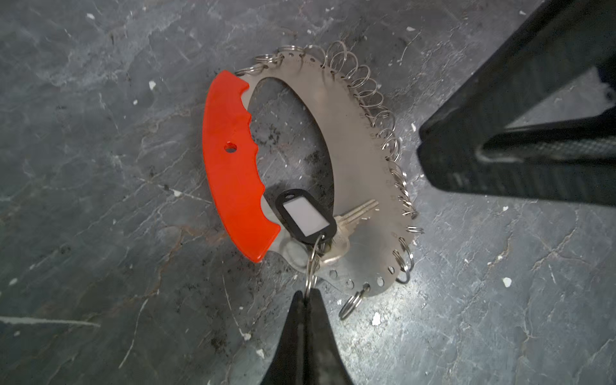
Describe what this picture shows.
A flat metal key holder with a red handle and many small rings along its edge lies on a dark marbled surface, with a tagged key over it and black gripper parts in view.

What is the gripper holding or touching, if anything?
The gripper's tip seems to be holding the ring attached to a key and a black tag.

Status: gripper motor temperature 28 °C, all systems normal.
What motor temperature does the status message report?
28 °C

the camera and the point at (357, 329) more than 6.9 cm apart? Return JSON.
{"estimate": true}

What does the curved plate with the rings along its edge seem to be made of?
It seems to be made of metal.

